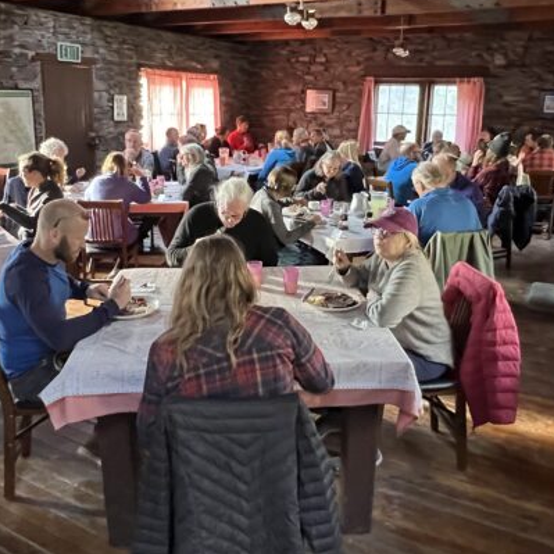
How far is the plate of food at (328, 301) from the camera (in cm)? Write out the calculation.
Endpoints: (303, 297), (361, 303)
Actual span ≈ 24.0 cm
Span in the image = sqrt((361 - 303)^2 + (303 - 297)^2) = 58 px
Focal length ≈ 580 px
Depth = focal length * actual span / span in the image = 580 * 24.0 / 58 = 240.0 cm
